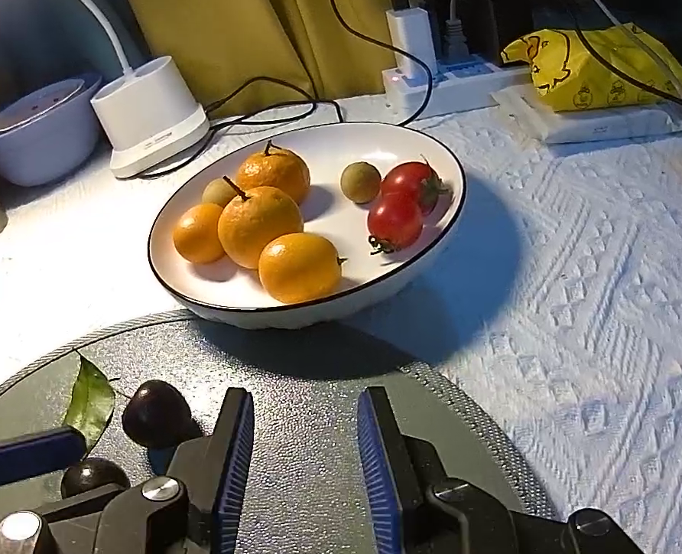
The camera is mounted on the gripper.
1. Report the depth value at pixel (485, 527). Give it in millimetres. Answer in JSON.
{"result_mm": 70}
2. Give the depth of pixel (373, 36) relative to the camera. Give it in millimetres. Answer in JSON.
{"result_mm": 383}
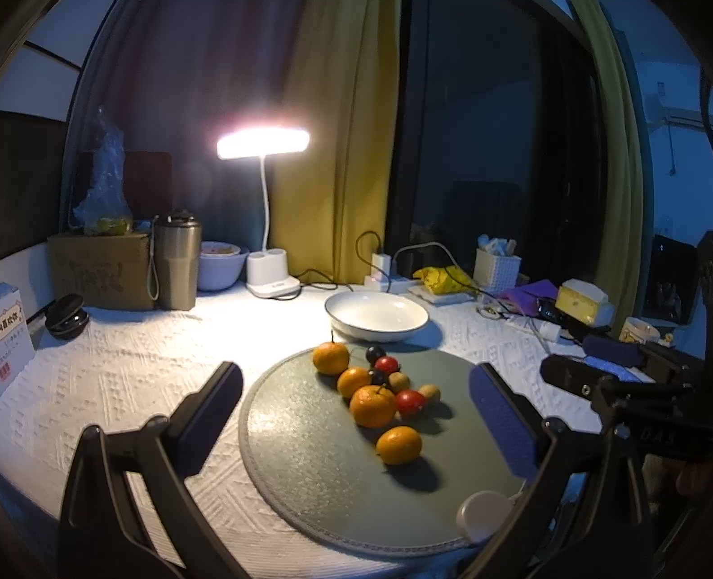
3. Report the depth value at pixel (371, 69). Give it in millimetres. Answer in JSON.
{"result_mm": 467}
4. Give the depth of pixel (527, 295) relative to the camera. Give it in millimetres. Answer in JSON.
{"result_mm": 579}
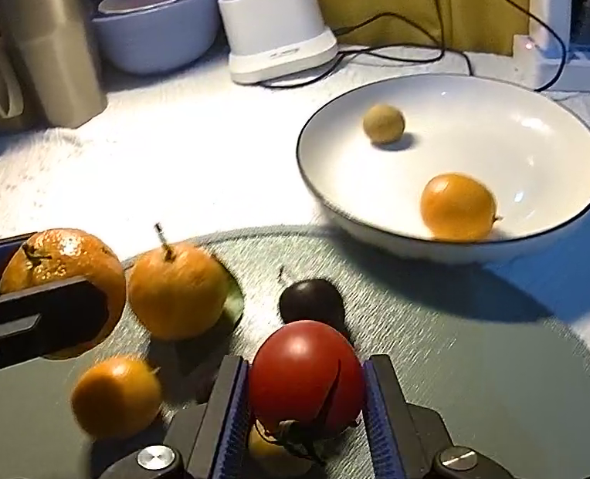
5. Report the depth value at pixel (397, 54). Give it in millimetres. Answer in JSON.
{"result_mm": 430}
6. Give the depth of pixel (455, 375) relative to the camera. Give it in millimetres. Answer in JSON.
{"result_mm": 177}
